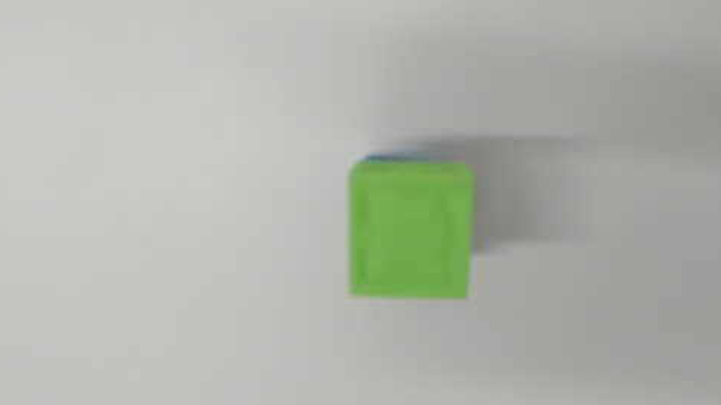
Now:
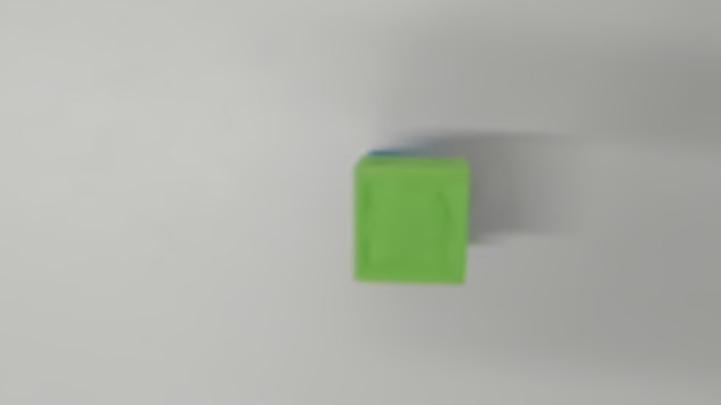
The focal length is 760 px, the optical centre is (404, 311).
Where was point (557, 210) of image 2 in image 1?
[564, 217]
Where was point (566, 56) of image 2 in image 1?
[572, 55]
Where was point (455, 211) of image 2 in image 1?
[457, 220]
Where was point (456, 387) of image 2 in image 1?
out of view
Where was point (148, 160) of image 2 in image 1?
[131, 168]
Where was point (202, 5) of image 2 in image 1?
[187, 4]
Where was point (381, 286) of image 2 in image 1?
[379, 299]
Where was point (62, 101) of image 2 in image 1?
[40, 107]
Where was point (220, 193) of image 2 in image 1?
[208, 202]
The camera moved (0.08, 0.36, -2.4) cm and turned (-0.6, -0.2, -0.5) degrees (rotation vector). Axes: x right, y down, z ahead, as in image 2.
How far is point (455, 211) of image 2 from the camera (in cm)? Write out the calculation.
Same point in image 1: (457, 220)
Lens distortion: small
With the camera's turn undone = (457, 220) rotated by (0.6, 0.2, 0.5) degrees = (461, 212)
Shift in x = 461 - 455 = 6 px, too small to triangulate
Depth by eye ≈ 35.6 cm
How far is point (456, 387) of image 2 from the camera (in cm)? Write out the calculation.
Same point in image 1: out of view, so can't triangulate
Depth by eye ≈ 49.1 cm
